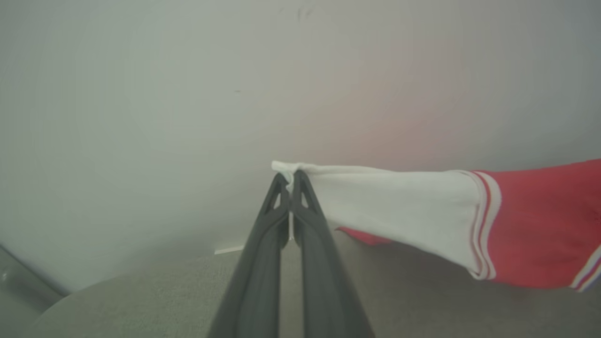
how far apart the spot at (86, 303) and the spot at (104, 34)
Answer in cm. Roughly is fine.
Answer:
34 cm.
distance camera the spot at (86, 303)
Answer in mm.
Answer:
253 mm.
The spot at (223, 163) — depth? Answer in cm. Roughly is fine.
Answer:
41 cm.
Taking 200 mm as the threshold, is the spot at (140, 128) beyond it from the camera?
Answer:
Yes.
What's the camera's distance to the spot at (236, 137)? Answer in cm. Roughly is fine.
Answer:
39 cm.
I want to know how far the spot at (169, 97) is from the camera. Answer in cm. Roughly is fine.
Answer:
35 cm.
